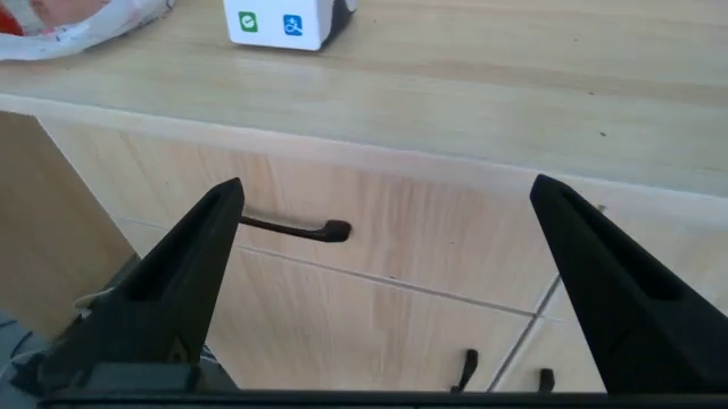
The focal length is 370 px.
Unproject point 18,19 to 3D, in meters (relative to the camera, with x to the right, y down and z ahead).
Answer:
(-0.342, -0.184, 0.368)

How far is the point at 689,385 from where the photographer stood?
0.063 m

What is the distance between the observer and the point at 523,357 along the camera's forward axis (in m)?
0.347

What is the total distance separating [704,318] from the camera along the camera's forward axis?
2.77 inches

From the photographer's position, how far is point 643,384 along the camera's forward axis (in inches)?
2.89

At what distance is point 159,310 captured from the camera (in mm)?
71

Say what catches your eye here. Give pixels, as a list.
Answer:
- scanner (284,21)

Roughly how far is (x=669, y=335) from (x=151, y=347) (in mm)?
93

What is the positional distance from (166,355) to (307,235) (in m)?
0.237

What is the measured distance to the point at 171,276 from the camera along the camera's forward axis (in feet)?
0.271

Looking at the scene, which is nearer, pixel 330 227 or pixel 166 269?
pixel 166 269

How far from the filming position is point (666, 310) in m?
0.072

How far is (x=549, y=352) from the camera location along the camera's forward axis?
0.331m

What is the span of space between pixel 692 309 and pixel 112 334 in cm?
10.9

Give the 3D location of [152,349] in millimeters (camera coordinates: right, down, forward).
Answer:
(-38, 26, 67)
